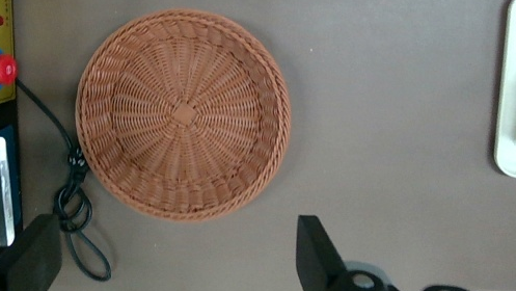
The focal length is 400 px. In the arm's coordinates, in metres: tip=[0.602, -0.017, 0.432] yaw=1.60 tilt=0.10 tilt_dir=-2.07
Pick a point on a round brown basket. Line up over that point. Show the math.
Round brown basket: pixel (182, 112)
Going straight down, the gripper lands at: (225, 95)
Error right in the picture ≈ -0.063 m
Error up in the picture ≈ -0.025 m
Picture right, in the arm's axes = (cos(yaw), sin(yaw)) = (cos(1.60), sin(1.60)) = (-0.029, 1.000)
Picture up, in the arm's axes = (-sin(yaw), cos(yaw)) = (-1.000, -0.029)
Move = error right · picture right + error up · picture up = -0.063 · (-0.029, 1.000) + (-0.025) · (-1.000, -0.029) = (0.027, -0.062) m
Target = tip + move = (0.602, -0.017) + (0.027, -0.062) = (0.629, -0.079) m
Length of the move = √(0.027² + (-0.062)²) = 0.068 m
Lined up already (within 0.02 m)? 0.068 ≥ 0.02, so no
